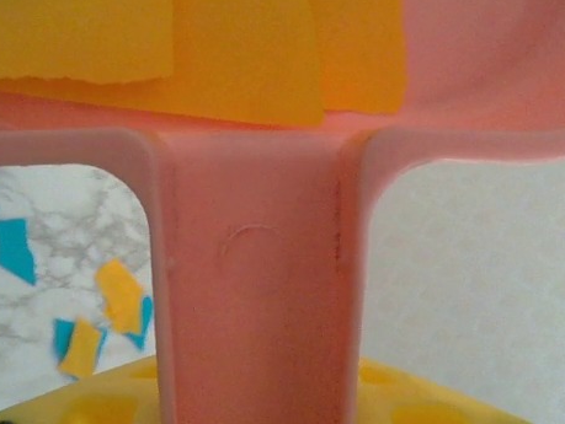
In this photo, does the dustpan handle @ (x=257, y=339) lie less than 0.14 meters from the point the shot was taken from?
Yes

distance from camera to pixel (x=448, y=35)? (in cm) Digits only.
8.7

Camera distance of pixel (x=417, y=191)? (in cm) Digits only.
81.7

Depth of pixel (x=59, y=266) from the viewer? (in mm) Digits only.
505

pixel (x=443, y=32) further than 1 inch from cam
Yes

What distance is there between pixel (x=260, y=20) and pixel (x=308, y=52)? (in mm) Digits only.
10

